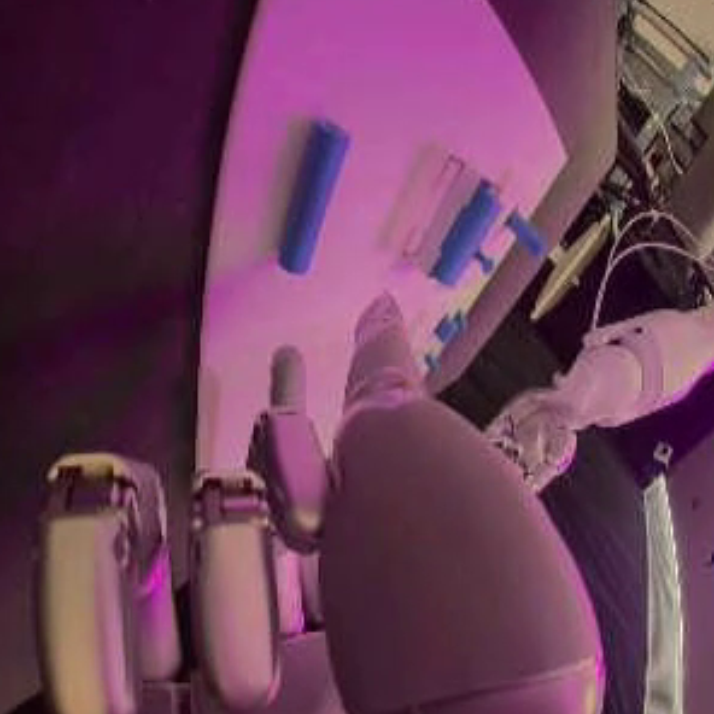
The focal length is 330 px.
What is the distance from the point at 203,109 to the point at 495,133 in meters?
0.190

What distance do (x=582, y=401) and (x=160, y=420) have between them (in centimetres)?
47.7

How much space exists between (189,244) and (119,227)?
0.028 metres

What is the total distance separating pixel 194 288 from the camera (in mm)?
128

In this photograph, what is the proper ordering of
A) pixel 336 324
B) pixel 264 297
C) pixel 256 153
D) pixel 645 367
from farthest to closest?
pixel 645 367, pixel 336 324, pixel 264 297, pixel 256 153

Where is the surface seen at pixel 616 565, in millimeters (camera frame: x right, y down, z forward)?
(1597, 933, 1408)

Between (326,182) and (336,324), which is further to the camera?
(336,324)

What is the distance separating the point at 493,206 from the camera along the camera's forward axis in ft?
0.637

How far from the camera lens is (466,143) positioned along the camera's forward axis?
0.615 ft

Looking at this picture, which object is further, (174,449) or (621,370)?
(621,370)

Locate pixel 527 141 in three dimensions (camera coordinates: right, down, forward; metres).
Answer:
(0.139, -0.151, 0.236)

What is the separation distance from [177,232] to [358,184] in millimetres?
84

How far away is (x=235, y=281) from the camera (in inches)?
5.33

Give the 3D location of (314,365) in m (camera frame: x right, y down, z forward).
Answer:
(-0.030, 0.005, 0.233)

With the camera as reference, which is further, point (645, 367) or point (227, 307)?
point (645, 367)

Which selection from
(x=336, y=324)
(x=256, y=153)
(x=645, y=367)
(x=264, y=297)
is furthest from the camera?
(x=645, y=367)

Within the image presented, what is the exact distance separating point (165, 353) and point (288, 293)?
0.065 meters

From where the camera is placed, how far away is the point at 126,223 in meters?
0.091

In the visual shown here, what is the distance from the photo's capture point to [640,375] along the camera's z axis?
1.138 feet

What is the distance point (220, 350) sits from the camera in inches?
6.04

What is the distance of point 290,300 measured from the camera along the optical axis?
0.170 meters

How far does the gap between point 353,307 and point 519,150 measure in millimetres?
179

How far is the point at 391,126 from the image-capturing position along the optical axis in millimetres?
142
